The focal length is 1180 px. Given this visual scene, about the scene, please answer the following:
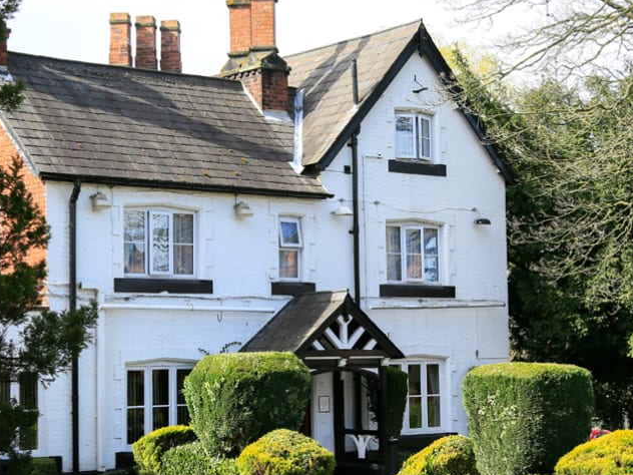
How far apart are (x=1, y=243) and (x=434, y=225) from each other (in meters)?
19.8

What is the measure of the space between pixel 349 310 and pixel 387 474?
356 centimetres

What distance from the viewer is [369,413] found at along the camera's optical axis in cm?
2631

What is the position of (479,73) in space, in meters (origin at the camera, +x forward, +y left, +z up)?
(48.68, -6.66, 6.69)

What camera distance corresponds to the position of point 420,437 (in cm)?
2724

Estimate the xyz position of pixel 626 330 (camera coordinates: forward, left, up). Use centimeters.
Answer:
(2941, -772, -231)

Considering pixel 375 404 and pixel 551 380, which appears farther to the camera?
pixel 375 404

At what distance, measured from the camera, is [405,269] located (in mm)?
27949

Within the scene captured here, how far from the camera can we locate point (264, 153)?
26639mm

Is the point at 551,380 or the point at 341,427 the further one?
the point at 341,427

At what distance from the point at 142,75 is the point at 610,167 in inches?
440

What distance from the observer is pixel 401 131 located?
2820 centimetres

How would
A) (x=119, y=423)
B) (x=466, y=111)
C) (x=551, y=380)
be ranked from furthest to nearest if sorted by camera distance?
(x=466, y=111), (x=119, y=423), (x=551, y=380)

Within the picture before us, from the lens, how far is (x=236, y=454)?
2074 centimetres

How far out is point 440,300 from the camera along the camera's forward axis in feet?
92.3

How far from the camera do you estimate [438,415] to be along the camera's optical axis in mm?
27990

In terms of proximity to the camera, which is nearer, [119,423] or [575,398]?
[575,398]

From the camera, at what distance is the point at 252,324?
82.9 feet

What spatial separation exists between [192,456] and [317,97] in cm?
1066

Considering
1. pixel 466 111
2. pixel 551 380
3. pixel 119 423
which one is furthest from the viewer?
pixel 466 111

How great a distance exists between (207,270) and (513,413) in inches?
408

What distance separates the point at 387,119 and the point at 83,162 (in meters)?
7.81

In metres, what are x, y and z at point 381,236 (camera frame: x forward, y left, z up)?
(27.44, -1.50, 0.01)
